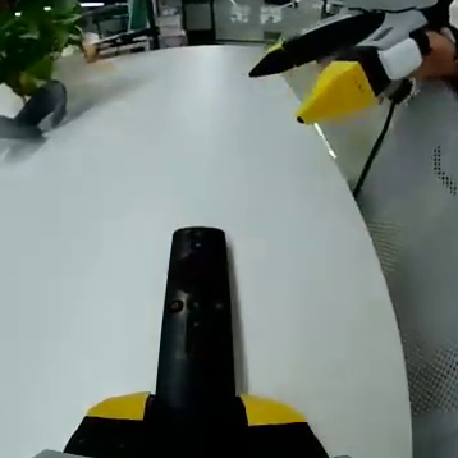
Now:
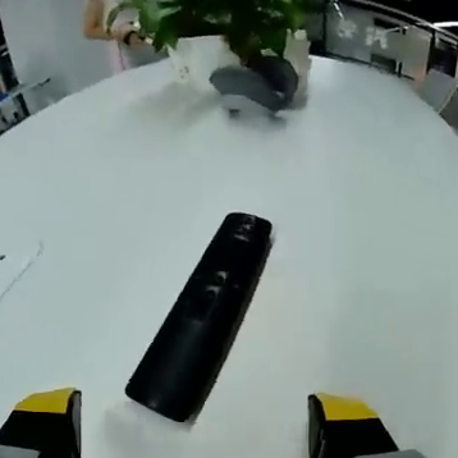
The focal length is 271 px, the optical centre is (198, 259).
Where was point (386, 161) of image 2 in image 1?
[116, 142]
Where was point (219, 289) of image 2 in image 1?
moved
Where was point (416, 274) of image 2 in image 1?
[62, 248]
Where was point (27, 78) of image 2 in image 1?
out of view
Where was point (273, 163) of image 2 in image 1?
[7, 188]
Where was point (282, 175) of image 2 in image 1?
[6, 198]
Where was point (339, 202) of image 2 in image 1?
[30, 206]
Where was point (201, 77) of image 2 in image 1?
hidden
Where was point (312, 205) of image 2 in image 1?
[10, 216]
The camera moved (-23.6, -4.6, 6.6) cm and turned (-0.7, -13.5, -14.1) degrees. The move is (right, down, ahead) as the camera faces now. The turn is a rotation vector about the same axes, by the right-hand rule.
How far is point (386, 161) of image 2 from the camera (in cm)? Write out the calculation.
Same point in image 1: (116, 142)
Lens distortion: too large to triangulate
Estimated depth ≈ 27.3 cm
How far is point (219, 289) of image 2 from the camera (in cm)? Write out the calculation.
Same point in image 1: it moved, so can't triangulate
Estimated depth ≈ 15.7 cm
